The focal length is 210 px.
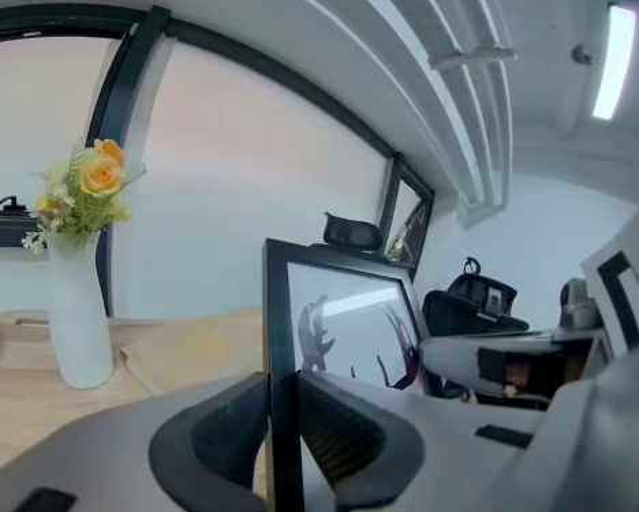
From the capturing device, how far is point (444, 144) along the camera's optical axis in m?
1.520

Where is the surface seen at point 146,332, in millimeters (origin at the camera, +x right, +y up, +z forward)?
(-365, -161, 326)

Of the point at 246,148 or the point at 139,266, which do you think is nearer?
the point at 139,266

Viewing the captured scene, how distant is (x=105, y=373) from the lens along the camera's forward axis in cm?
17.8

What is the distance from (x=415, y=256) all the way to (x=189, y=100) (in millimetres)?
2338

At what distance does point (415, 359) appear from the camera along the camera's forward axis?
15.6 cm

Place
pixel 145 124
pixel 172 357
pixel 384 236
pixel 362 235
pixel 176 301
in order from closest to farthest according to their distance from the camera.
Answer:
1. pixel 172 357
2. pixel 145 124
3. pixel 176 301
4. pixel 362 235
5. pixel 384 236

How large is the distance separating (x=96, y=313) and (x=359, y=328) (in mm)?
332

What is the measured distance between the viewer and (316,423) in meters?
0.084

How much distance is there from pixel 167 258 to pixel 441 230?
2.403m

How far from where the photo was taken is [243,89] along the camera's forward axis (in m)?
0.738

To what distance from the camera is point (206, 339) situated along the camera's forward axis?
0.329 m

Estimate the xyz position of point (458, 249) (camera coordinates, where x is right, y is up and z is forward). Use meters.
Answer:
(1.785, 0.114, 2.500)

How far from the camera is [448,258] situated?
220.7cm

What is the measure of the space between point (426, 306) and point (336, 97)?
1163mm

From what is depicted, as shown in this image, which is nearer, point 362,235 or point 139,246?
point 139,246

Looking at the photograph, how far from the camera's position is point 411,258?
89.57 inches

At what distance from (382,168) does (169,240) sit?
1.495 m

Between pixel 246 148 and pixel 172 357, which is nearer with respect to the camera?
pixel 172 357

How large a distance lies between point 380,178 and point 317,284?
1581mm

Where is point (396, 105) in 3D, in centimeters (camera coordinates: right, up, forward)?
(43.4, 80.0, 98.4)

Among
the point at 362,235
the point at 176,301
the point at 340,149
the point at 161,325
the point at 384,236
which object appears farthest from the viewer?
the point at 384,236

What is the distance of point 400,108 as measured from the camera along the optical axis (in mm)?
1001
